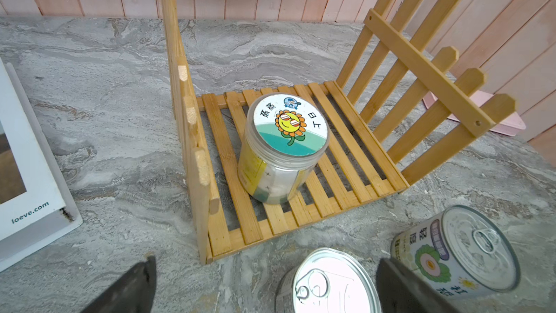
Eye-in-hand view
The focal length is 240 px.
The remaining forward travel before the fingers are even with the magazine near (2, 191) is 10 centimetres.
Along the tool axis, the white-label can near (458, 251) sits beyond the tool tip by 8 centimetres.
To line up with the white-label can near (458, 251), the gripper must shift right.
Relative to the jaws, the side-to-side position of the magazine is 23 centimetres left.
